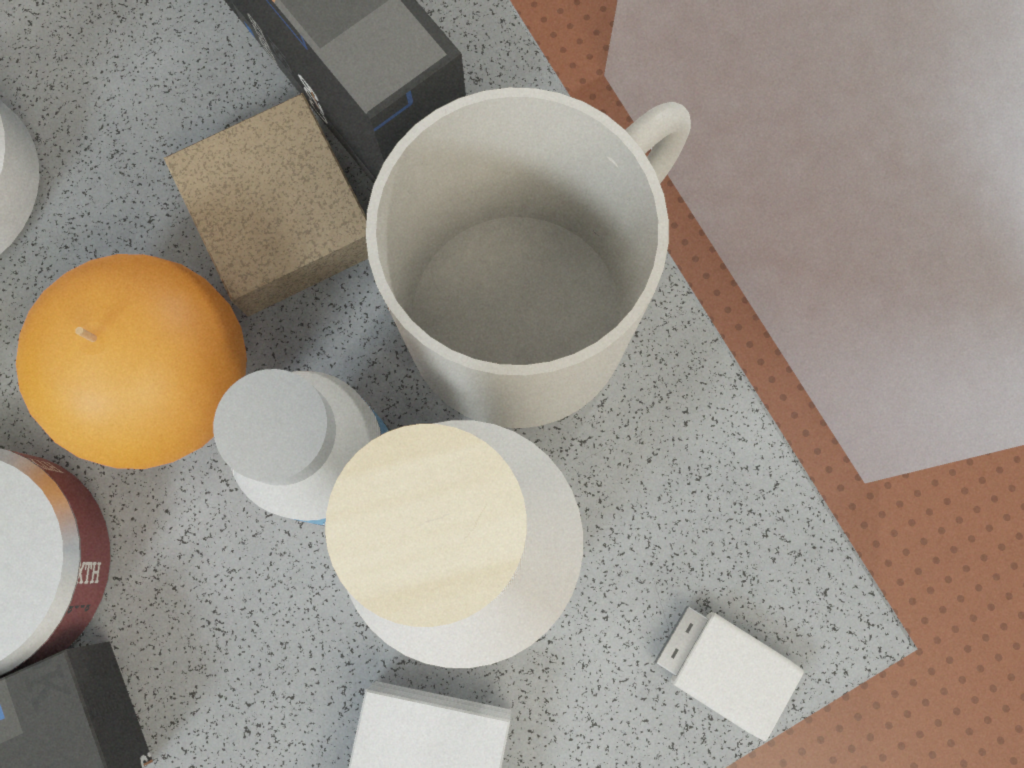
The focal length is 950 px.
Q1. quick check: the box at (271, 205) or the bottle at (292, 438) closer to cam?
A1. The bottle.

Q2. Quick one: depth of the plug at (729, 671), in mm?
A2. 349 millimeters.

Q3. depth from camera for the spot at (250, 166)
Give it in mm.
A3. 372 millimeters.

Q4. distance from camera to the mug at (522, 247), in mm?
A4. 387 millimeters.

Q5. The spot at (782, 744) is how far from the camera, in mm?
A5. 1008 millimeters.

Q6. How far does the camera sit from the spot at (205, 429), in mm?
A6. 336 millimeters.

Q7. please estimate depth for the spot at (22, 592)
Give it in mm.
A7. 331 millimeters.

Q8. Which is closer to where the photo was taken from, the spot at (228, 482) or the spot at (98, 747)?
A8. The spot at (98, 747).

